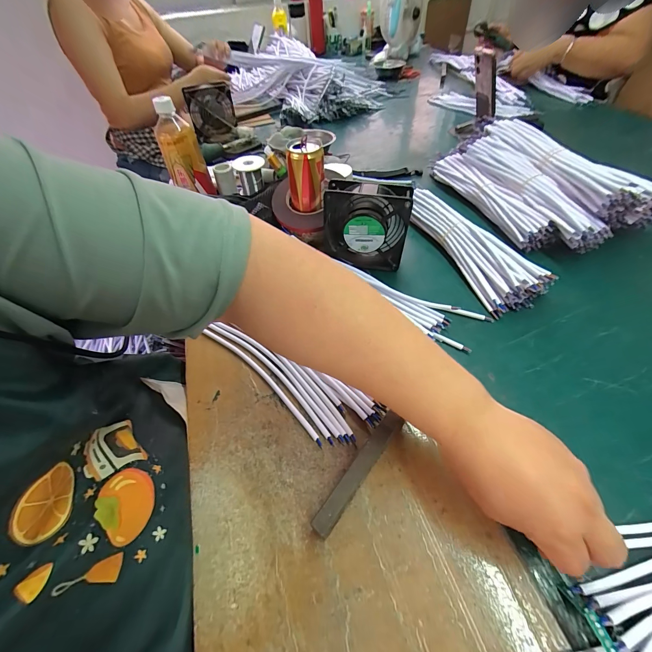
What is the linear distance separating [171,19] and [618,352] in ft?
7.12

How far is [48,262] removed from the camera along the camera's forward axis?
169mm

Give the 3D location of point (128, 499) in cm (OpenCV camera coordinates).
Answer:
(-14.6, 12.8, 22.5)

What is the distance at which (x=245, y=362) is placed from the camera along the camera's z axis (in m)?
0.39

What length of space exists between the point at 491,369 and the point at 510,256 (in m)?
0.19

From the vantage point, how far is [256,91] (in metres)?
1.13

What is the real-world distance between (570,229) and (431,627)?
1.692 feet

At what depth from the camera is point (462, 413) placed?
0.22m

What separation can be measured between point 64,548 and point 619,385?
1.703ft

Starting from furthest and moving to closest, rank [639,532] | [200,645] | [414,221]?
[414,221] → [639,532] → [200,645]

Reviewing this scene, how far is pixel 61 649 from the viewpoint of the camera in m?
0.17

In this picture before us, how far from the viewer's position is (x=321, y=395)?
34.7 centimetres

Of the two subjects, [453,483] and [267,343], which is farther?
[453,483]

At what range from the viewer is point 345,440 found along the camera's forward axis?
316 mm

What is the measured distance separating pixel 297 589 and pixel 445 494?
0.15 m

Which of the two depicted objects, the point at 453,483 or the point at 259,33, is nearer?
the point at 453,483

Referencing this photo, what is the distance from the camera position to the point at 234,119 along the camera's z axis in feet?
2.71

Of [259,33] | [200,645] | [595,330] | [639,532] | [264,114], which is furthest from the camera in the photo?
[259,33]

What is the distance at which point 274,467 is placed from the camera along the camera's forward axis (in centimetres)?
30.6

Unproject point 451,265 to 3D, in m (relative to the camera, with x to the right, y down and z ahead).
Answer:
(0.201, -0.097, 0.486)

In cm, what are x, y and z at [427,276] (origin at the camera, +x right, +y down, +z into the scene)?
(17.4, -8.4, 51.9)

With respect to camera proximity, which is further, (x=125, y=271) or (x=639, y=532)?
(x=639, y=532)

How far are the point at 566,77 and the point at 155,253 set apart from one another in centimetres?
143.3
